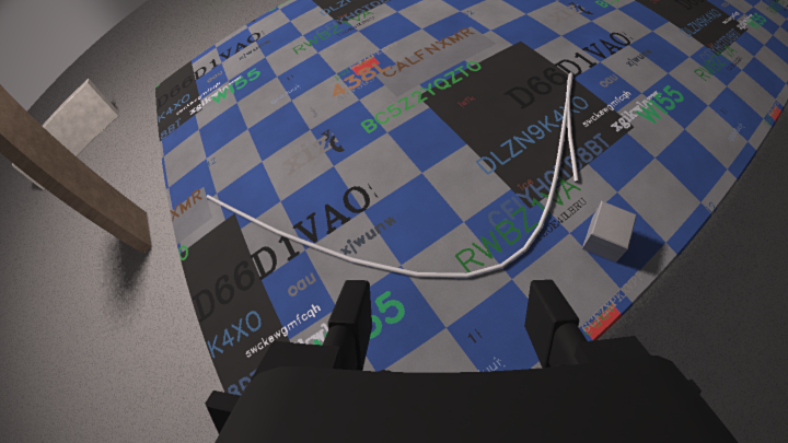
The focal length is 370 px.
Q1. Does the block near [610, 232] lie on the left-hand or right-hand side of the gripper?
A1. right

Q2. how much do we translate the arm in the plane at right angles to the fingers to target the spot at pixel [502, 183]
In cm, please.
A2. 4.3 centimetres right; 2.1 centimetres up

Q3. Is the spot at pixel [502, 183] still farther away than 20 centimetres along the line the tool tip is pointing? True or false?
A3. false

